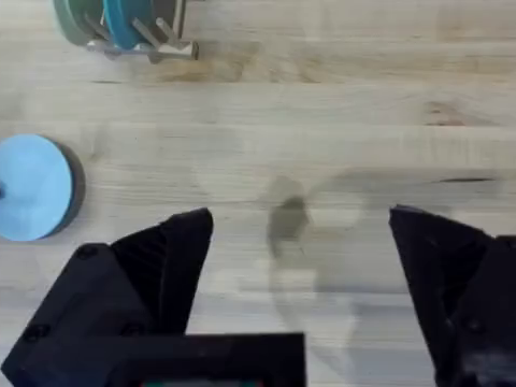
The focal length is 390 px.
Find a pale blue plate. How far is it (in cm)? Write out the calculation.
Location: (25, 167)
Endpoints: (26, 134), (26, 240)
Size in the image = 240 - 134 = 106 px
Actual size ≈ 11.5 cm
Distance from the camera = focal length × actual size / size in the image = 390 × 11.5 / 106 = 42.3 cm
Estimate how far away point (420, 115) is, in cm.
42.1
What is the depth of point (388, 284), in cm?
41.6
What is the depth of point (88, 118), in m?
0.436
